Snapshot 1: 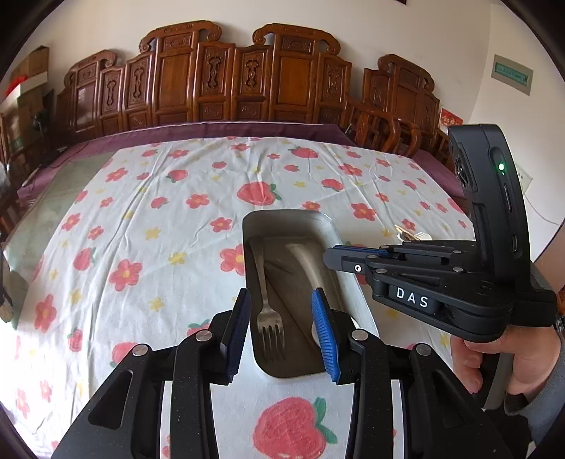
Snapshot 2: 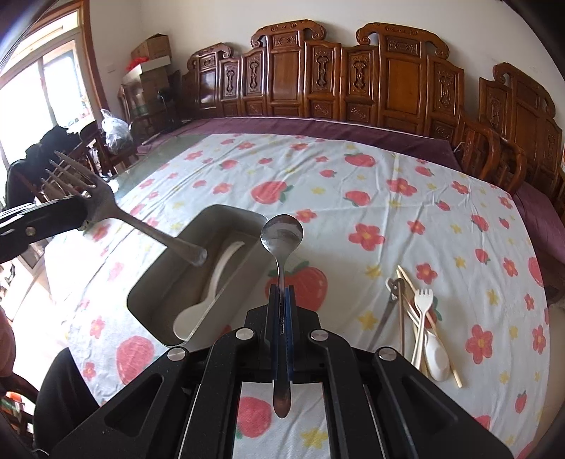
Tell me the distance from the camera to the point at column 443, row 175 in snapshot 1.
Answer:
about 93.8 centimetres
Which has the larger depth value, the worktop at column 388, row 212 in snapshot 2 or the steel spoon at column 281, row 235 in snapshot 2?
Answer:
the worktop
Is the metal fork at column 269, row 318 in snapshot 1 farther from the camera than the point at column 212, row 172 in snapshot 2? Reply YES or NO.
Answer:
NO
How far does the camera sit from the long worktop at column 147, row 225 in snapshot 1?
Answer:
about 31.4 centimetres
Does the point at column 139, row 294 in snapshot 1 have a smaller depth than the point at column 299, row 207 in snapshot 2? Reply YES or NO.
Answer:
YES
